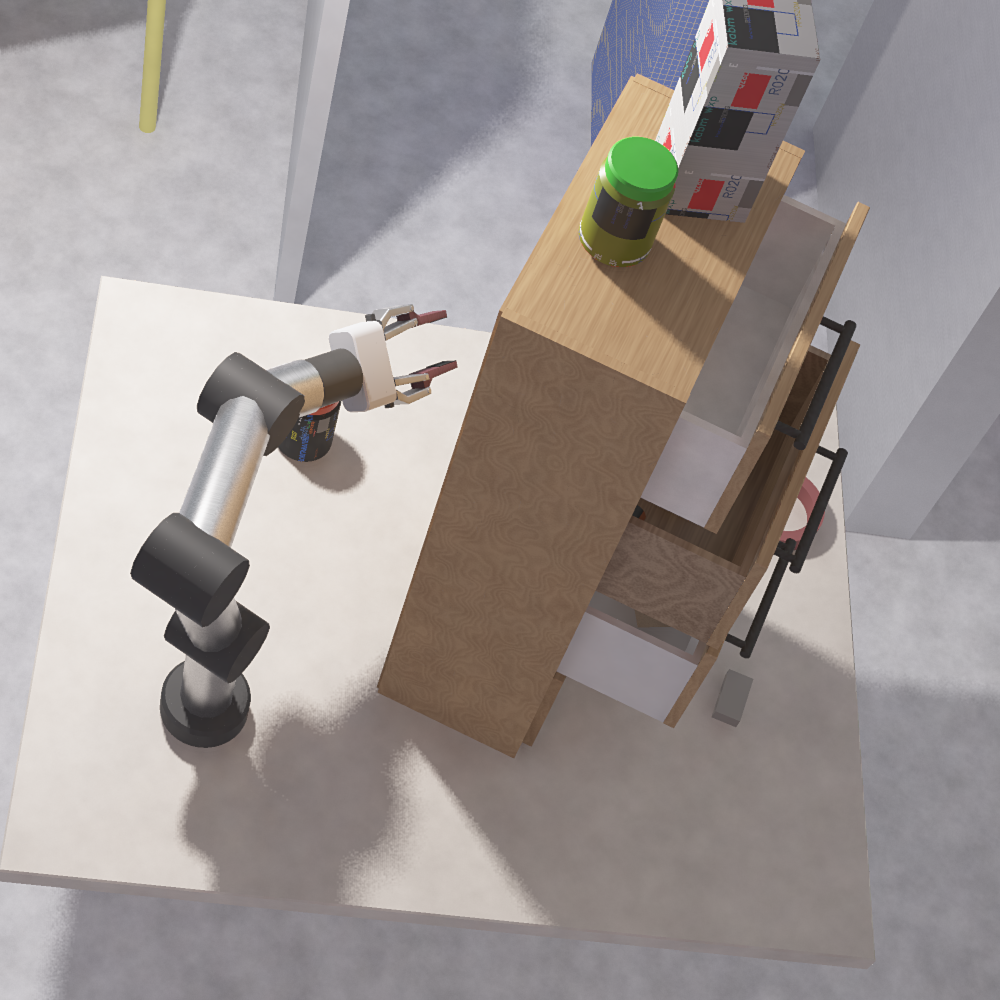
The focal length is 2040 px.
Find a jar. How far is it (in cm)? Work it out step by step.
Pixel: (628, 202)
Edge pixels: (604, 262), (652, 140)
Size in pixels = sqrt((652 - 604)^2 + (262 - 140)^2) = 131 px
Real size: about 10.7 cm
Distance from the camera = focal length * real size / size in pixels = 2040 * 10.7 / 131 = 166.6 cm
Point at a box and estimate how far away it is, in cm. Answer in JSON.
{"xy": [737, 103], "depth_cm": 160.0}
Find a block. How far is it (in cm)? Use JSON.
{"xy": [732, 698], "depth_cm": 225.1}
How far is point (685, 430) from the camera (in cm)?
166.8
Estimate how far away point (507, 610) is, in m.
1.96
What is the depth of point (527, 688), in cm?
205.3
